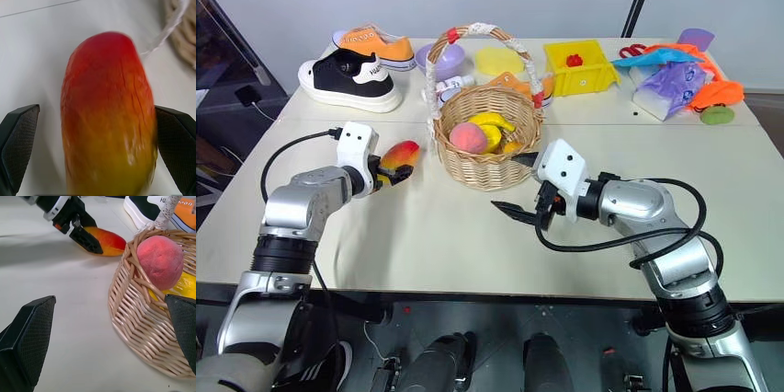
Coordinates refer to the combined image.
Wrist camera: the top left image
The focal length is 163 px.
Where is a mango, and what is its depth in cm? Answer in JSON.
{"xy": [108, 118], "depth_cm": 6.5}
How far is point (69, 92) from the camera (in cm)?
7.8
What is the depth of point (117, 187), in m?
0.061
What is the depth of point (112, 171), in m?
0.061
